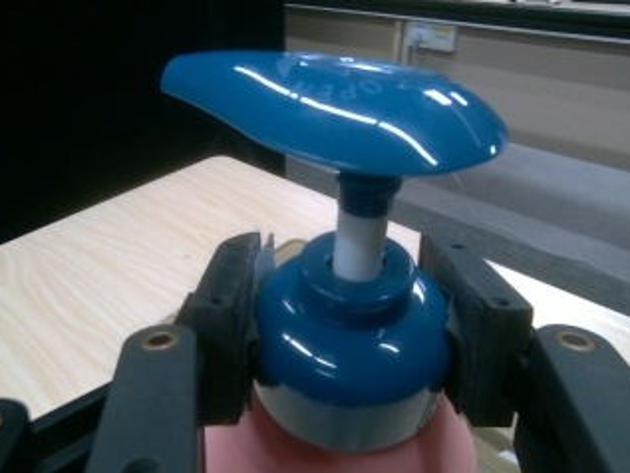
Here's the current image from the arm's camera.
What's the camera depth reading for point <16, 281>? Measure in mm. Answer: 439
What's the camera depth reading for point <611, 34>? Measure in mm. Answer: 1154
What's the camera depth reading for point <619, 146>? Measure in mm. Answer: 1323
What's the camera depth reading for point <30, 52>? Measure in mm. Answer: 873
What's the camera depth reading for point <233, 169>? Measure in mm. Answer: 645
